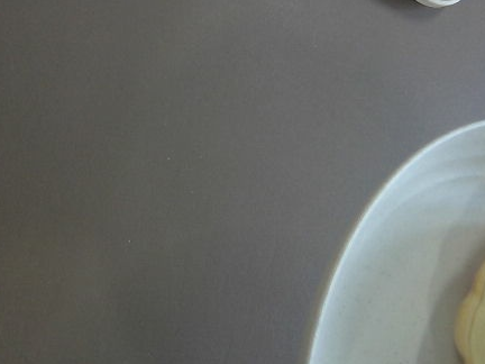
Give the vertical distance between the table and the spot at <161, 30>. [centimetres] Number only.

0.0

